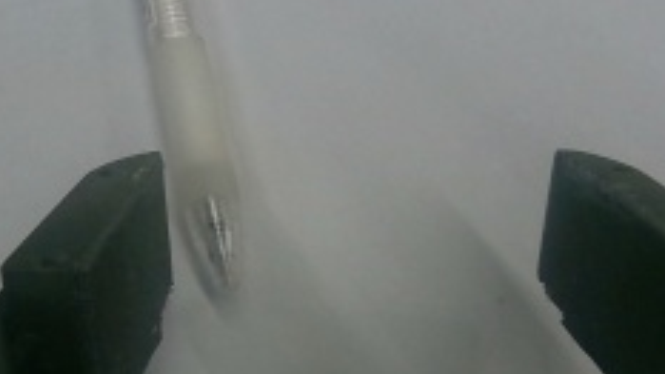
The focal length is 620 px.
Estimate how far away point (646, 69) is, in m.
0.140
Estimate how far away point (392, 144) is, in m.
0.129
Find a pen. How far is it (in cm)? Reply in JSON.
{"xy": [201, 178], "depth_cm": 12.2}
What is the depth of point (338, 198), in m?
0.123
